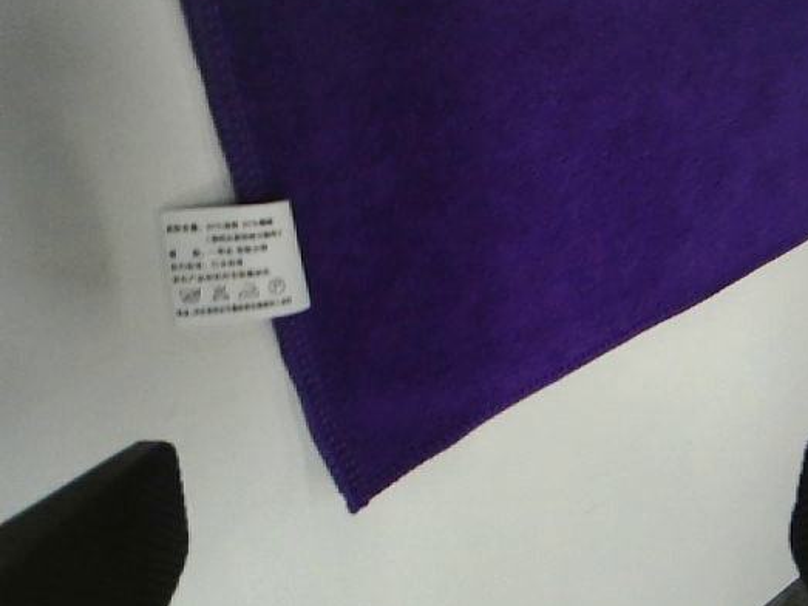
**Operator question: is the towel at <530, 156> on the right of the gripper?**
Yep

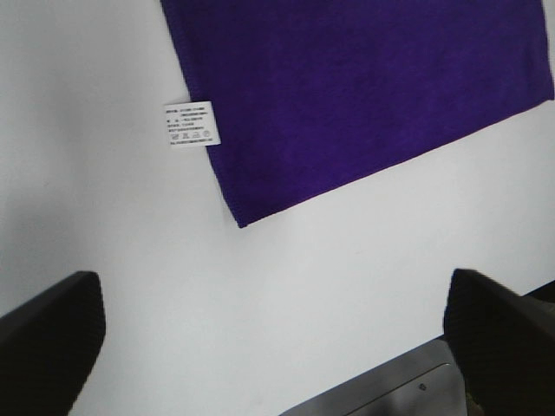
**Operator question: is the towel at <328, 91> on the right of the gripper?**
Yep

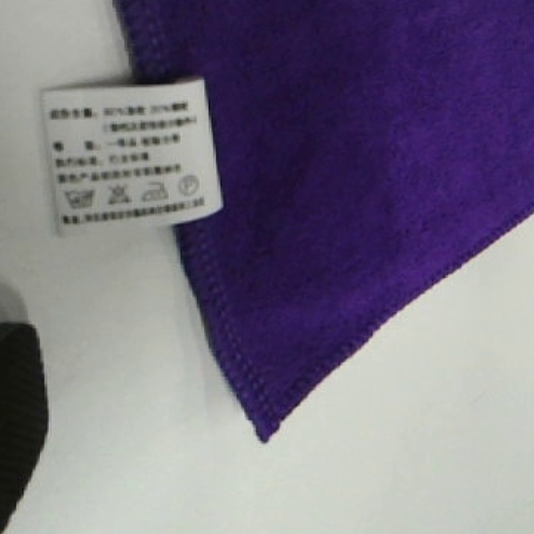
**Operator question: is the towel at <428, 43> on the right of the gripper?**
Yep

